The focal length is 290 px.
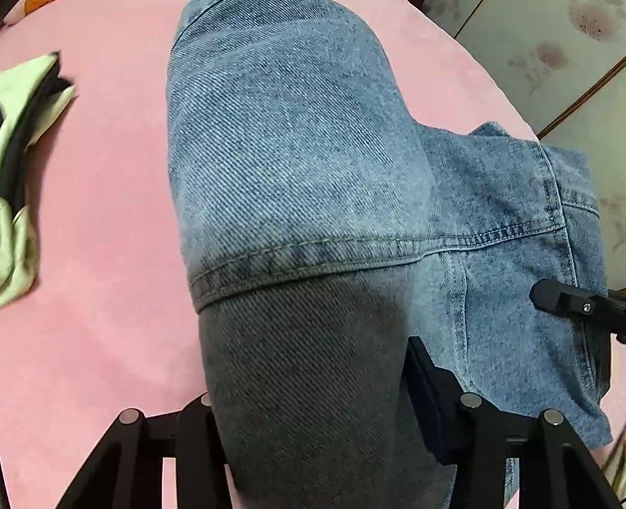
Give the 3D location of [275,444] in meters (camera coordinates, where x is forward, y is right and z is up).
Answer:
(0.066, -0.011, -0.050)

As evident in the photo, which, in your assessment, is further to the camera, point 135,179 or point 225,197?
point 135,179

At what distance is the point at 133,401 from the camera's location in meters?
0.147

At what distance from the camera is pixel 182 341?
0.170 m

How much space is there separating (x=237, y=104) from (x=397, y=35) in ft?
1.753

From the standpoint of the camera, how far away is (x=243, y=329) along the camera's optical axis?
0.073 metres

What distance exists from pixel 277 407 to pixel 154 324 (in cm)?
13.9

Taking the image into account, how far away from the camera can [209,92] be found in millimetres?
84

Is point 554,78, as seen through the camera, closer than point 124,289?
No

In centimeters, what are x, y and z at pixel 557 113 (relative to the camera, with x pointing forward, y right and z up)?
(74.7, 93.5, 58.0)

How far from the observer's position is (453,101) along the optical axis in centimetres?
36.5

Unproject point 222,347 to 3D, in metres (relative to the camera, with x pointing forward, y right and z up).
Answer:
(0.074, -0.025, -0.025)

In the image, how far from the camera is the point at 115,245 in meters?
0.182

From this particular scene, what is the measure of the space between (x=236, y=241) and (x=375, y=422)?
65 millimetres

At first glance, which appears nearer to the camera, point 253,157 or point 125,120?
point 253,157

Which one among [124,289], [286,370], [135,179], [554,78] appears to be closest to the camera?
[286,370]

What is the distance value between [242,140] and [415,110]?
32.4cm

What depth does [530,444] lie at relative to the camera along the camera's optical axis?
54 millimetres

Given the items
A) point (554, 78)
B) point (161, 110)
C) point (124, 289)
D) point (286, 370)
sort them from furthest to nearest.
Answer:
point (554, 78), point (161, 110), point (124, 289), point (286, 370)

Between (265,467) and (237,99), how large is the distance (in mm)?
110

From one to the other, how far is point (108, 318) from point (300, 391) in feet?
0.546

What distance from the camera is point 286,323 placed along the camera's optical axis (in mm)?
72

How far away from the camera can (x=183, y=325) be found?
17.5 cm
